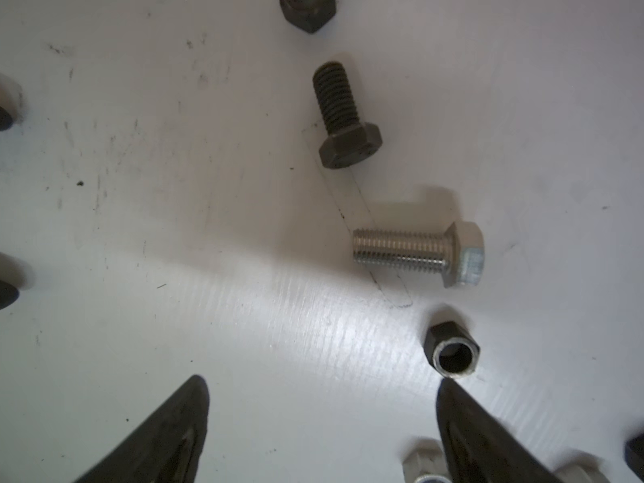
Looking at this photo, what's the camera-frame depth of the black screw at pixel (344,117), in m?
0.100 m.

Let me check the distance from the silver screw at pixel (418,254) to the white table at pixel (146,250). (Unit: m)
0.130 m.

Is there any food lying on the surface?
No, there is no food on the surface.

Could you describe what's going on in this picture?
Several pieces of metal hardware, including a silver bolt, a dark bolt and some nuts, are scattered on a scuffed white surface. Two dark gripper fingers reach in from the bottom of the view. More pieces are partly cut off at the edges.

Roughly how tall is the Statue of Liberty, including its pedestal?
About 93 metres

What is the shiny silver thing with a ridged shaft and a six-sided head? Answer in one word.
Bolt

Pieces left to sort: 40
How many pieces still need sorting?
There are 40 pieces left to sort.

